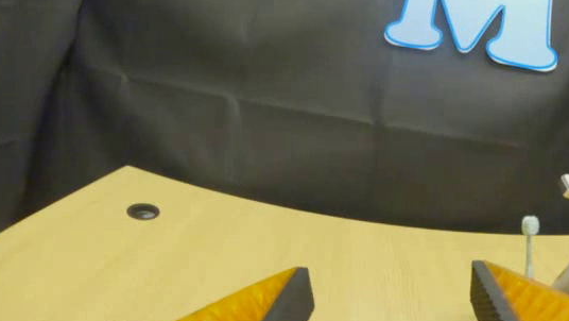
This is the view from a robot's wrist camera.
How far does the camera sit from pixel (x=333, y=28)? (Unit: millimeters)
705
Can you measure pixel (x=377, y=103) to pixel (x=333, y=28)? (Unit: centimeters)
22.0
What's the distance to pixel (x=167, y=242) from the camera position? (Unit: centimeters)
49.2
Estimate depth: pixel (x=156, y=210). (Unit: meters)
0.574
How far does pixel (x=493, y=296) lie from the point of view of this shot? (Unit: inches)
4.0
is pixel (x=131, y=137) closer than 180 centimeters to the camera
yes
